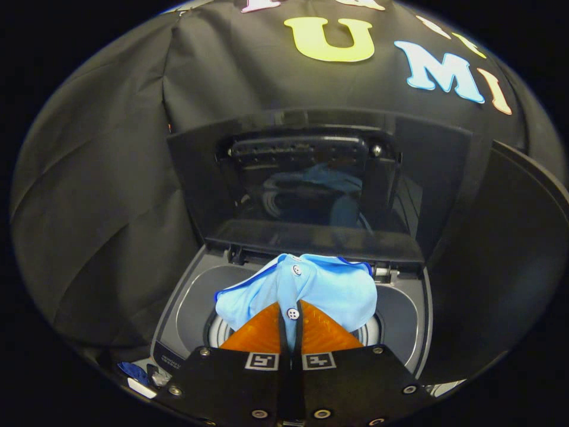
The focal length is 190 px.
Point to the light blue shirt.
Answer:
[319, 284]

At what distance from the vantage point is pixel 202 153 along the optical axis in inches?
8.51

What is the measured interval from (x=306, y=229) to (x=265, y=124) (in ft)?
0.540

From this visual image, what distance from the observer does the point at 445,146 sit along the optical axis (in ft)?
0.432

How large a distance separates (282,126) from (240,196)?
12.2 centimetres

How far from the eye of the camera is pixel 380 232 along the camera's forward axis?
0.226m

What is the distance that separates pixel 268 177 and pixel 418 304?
0.923 feet

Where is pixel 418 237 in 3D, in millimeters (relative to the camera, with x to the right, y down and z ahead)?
(177, 36, 205)

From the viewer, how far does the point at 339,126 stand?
0.525ft

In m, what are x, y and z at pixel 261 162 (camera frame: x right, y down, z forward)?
(-0.026, -0.067, 0.209)

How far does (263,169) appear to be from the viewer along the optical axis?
0.710 ft

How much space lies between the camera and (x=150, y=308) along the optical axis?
466 millimetres

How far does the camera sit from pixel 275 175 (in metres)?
0.219

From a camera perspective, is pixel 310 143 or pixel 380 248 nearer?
pixel 310 143

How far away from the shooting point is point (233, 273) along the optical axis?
0.935 feet

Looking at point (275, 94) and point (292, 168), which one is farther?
point (275, 94)

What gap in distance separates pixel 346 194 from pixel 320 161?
0.181 ft

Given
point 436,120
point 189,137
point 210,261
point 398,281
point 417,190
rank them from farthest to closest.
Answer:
point 436,120, point 210,261, point 398,281, point 189,137, point 417,190

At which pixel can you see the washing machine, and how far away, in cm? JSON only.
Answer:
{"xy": [188, 296], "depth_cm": 24.1}
